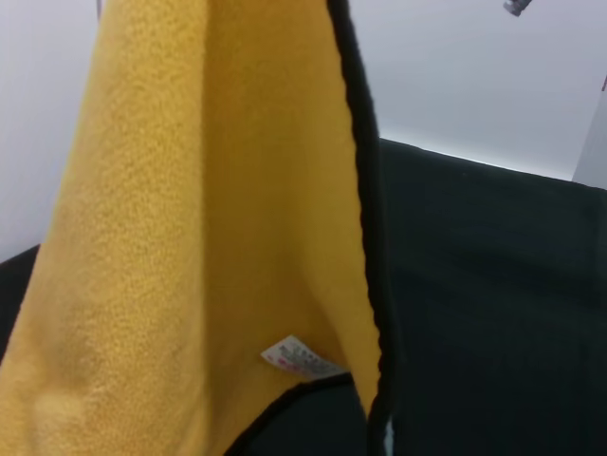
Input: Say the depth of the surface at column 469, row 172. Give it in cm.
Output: Looks like 74 centimetres.
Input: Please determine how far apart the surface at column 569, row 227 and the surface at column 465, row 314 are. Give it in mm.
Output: Approximately 234 millimetres.
